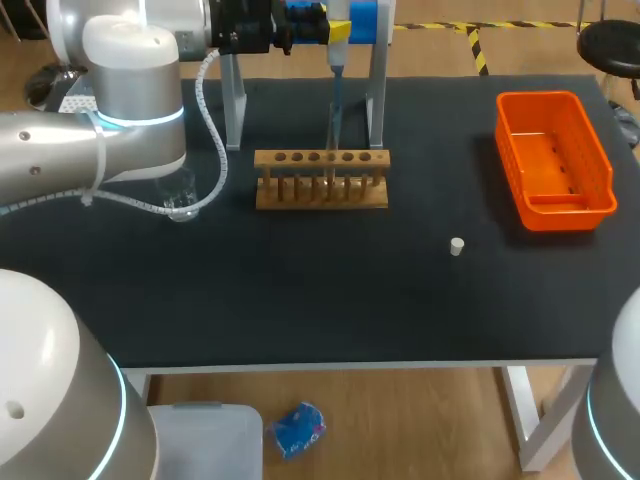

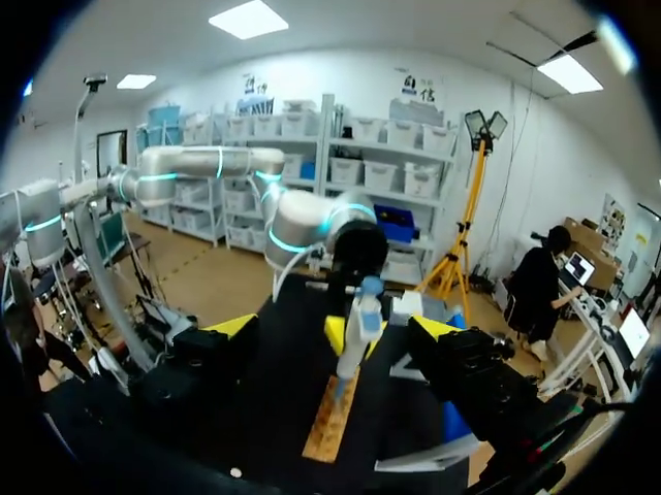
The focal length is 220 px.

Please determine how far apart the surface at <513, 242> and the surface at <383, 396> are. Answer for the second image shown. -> 269 centimeters.
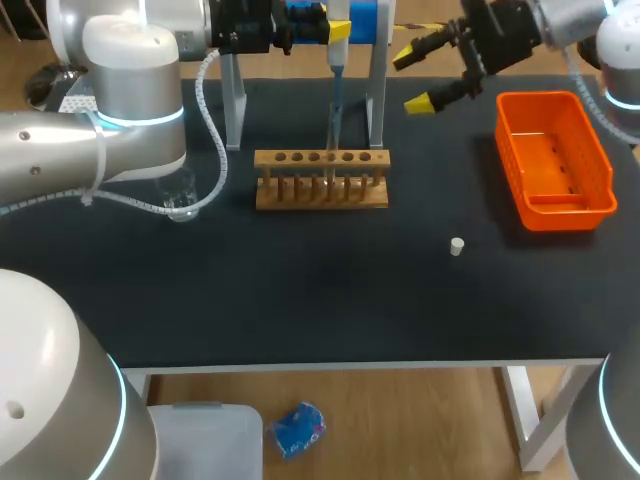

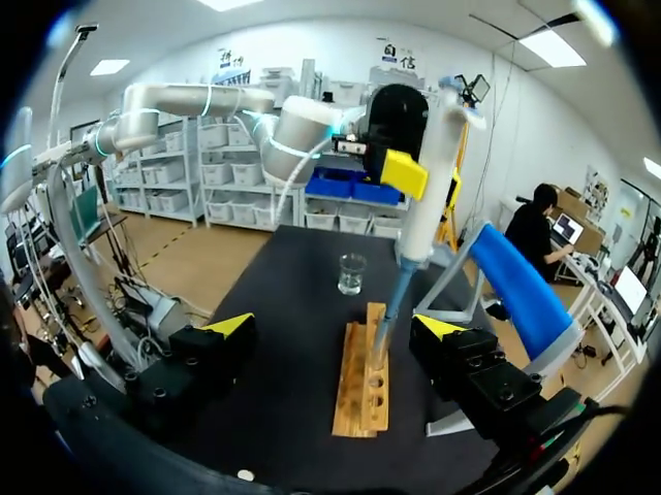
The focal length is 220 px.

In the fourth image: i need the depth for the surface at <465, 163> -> 204 centimeters.
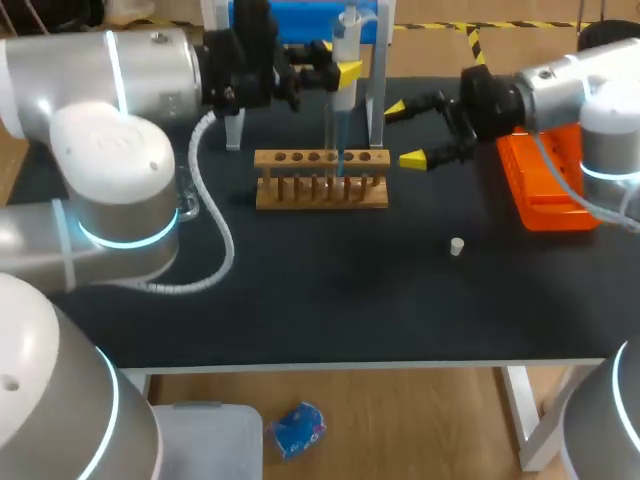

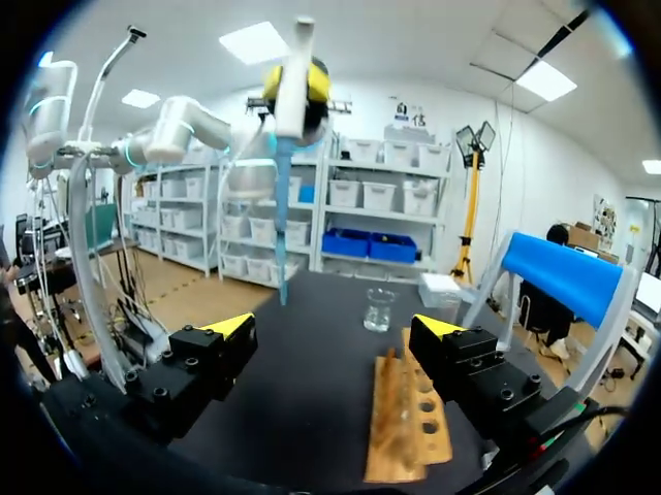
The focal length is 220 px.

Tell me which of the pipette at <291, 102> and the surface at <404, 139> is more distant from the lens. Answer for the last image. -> The surface at <404, 139>.
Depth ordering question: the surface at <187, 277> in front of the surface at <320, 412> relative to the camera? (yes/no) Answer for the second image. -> No.
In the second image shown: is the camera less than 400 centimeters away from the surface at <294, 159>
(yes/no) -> Yes.
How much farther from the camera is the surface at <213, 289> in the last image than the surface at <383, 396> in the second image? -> 163 centimeters.
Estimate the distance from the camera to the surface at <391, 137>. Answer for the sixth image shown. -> 219 centimeters.
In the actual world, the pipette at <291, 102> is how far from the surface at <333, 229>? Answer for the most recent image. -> 226 centimeters.
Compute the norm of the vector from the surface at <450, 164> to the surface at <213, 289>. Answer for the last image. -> 270 centimeters.
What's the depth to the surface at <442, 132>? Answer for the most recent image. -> 206 centimeters.
